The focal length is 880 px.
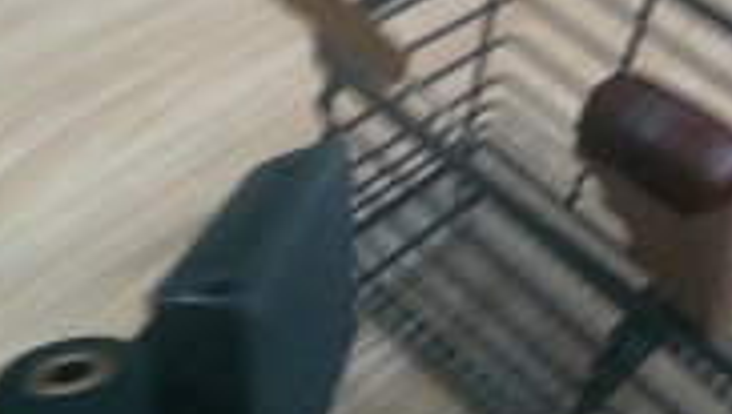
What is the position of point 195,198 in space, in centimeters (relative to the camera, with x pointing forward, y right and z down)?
(32.7, -6.0, -0.3)

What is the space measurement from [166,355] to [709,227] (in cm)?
5.0

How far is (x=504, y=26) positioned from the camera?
0.391m

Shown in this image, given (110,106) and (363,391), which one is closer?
(363,391)

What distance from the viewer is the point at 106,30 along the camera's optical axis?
1.247 ft

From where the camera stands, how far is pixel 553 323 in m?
0.295

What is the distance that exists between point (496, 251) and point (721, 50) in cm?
17.1

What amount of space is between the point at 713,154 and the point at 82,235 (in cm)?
27.1

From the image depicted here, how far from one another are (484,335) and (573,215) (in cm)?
5.6

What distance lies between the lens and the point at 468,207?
32.0 centimetres

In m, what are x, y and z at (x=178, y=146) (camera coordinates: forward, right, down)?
(0.342, -0.068, -0.023)

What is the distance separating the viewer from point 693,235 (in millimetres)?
83

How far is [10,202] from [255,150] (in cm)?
8.5

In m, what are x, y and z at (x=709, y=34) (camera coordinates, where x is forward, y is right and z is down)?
(0.398, 0.165, -0.083)

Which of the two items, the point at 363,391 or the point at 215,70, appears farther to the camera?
the point at 215,70

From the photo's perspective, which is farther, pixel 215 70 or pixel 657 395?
pixel 215 70

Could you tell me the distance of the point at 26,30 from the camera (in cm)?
37.8

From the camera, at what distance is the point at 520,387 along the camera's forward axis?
0.920 ft

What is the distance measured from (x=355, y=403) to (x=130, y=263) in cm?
9.2

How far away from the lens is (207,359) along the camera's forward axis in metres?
0.073

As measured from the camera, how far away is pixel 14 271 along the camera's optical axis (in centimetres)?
30.6
